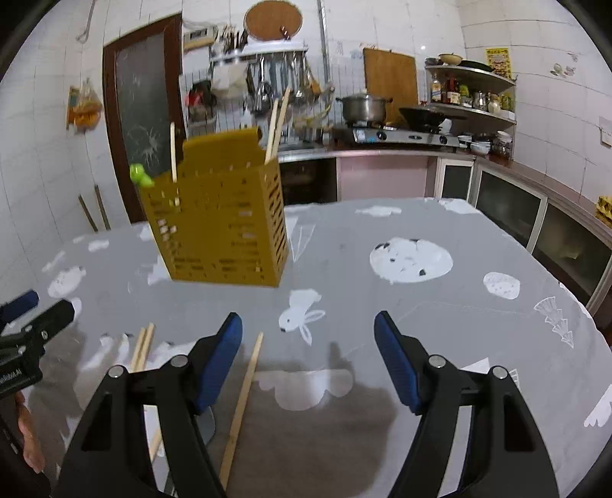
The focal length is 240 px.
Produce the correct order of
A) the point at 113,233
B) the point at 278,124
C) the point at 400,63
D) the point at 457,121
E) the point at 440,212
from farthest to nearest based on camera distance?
the point at 457,121
the point at 400,63
the point at 113,233
the point at 440,212
the point at 278,124

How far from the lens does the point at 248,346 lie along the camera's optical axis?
18.8cm

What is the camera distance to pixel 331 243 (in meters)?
0.315

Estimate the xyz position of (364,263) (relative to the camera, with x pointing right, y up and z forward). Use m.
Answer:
(0.068, -0.014, 0.273)

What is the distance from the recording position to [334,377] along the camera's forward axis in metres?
0.159

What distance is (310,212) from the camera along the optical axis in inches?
15.29

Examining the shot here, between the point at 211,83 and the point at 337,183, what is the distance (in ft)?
3.048

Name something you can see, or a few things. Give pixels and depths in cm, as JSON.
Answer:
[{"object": "yellow utensil holder", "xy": [222, 226], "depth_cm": 22.2}]

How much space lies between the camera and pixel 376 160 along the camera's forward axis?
1036mm

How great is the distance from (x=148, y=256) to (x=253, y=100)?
1260 millimetres

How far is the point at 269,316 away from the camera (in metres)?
0.217

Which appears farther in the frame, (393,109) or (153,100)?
(393,109)

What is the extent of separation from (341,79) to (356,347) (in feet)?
5.253

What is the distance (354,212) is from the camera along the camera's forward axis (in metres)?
0.385

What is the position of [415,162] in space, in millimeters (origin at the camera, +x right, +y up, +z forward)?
(578, 471, 1094)

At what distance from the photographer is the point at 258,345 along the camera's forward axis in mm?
189

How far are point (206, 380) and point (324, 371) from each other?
0.117 metres

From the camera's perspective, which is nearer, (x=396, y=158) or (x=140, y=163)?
(x=396, y=158)
